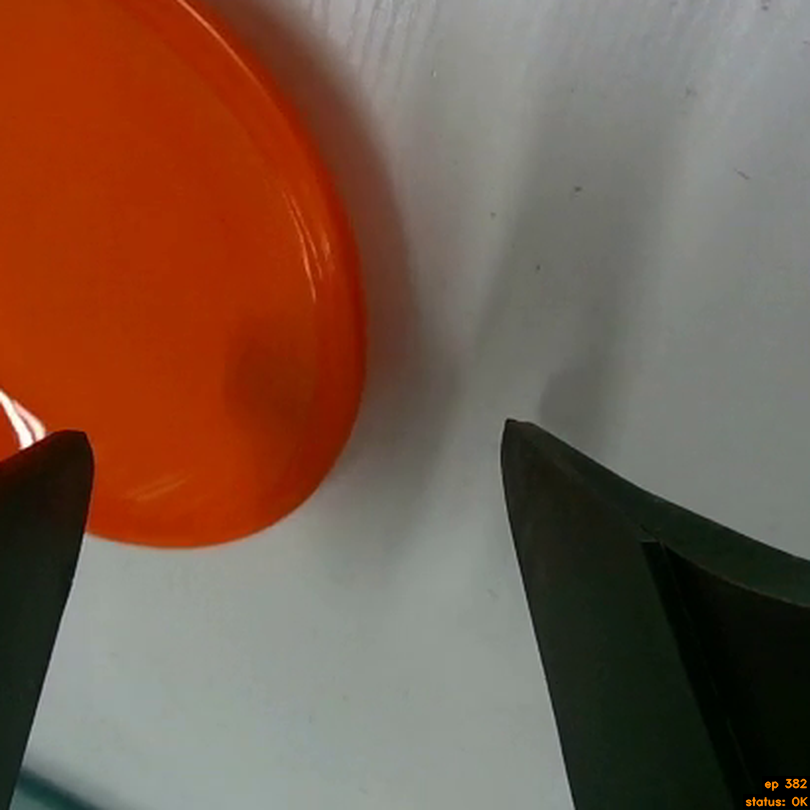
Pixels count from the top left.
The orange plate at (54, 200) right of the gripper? No
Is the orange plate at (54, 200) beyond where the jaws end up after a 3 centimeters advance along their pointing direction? Yes
